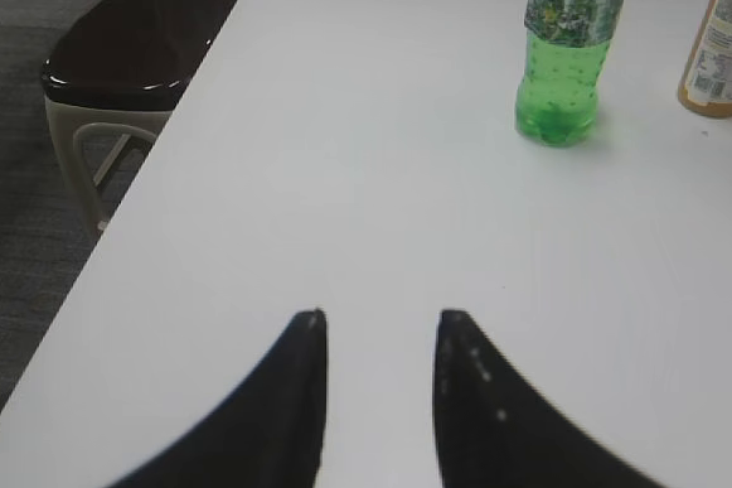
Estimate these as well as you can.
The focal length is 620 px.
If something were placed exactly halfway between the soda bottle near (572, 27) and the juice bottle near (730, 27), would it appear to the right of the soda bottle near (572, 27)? yes
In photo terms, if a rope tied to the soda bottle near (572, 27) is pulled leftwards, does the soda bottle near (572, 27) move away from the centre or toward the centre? toward the centre
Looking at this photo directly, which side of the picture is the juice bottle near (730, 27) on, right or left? right
